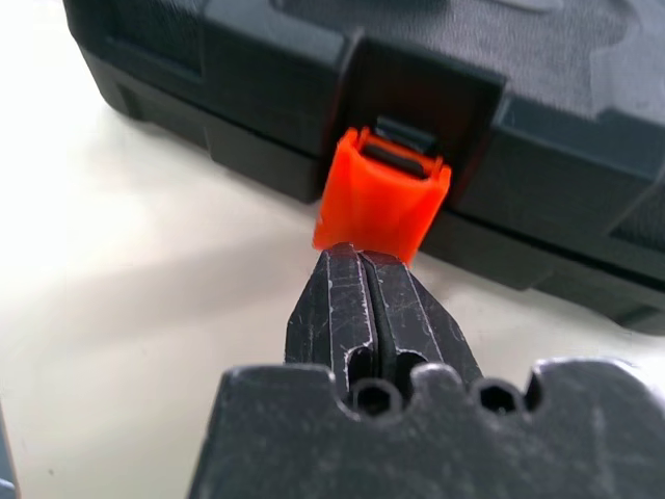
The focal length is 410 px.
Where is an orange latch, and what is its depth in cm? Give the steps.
Pixel: (382, 198)
Endpoints: (326, 183), (434, 216)
Apparent span = √((434 − 326)² + (216 − 183)²) = 113 px
Physical span ≈ 2.9 cm
Depth = focal length × physical span ÷ apparent span = 410 × 2.9 ÷ 113 = 10.5 cm
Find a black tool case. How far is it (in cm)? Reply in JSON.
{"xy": [539, 125], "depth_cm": 8.9}
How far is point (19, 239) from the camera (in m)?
0.124
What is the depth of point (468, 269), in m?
0.134
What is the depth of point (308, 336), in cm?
6.6
